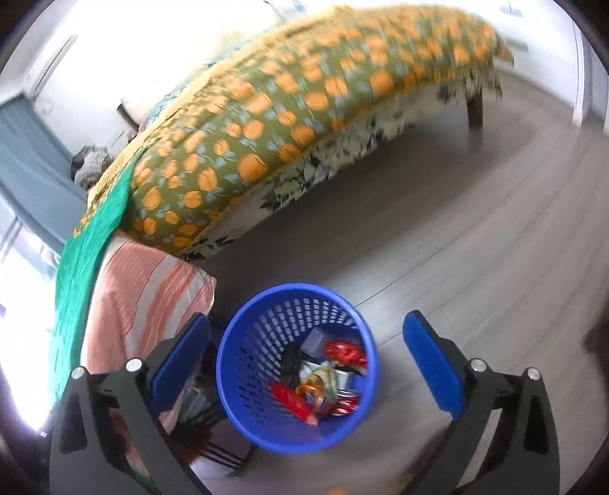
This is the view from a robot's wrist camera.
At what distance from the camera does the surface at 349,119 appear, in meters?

roughly 0.378 m

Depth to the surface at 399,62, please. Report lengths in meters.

roughly 0.324 m

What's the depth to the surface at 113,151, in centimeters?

roughly 174.9 cm

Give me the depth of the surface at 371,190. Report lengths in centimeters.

roughly 71.1 cm

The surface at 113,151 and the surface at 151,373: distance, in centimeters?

roughly 286.8 cm

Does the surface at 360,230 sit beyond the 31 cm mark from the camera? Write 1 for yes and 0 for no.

1

